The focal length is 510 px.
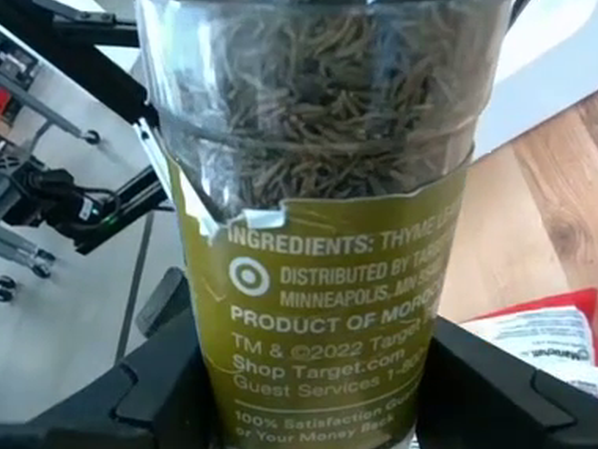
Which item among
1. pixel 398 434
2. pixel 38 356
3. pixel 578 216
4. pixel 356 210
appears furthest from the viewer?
pixel 38 356

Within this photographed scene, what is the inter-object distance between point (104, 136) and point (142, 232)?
4.365 ft

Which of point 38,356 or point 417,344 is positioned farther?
point 38,356

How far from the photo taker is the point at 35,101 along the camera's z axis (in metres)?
3.530

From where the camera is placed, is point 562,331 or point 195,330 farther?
point 562,331

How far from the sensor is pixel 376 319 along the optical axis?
69mm

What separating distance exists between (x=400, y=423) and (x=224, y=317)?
36 millimetres

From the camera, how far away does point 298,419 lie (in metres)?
0.075

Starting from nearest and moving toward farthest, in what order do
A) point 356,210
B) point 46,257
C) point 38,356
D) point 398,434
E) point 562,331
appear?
point 356,210
point 398,434
point 562,331
point 38,356
point 46,257

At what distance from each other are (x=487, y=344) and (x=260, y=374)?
0.127 feet

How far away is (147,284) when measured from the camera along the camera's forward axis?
237.4 centimetres

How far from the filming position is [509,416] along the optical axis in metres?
0.066

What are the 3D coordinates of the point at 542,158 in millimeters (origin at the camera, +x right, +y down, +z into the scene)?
(158, -43, 345)

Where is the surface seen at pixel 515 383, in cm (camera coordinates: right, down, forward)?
(3.0, 2.2, 7.2)

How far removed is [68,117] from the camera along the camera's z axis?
3.901m

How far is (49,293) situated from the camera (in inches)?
117.91

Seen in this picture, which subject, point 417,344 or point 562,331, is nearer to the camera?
point 417,344

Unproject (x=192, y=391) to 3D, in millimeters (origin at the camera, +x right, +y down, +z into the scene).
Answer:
(-16, 25, 74)

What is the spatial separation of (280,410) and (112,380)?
0.081 ft

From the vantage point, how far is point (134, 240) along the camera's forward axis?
8.838 ft

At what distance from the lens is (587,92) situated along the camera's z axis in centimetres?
34.1

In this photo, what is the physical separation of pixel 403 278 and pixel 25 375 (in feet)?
10.033

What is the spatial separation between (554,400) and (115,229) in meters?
0.732
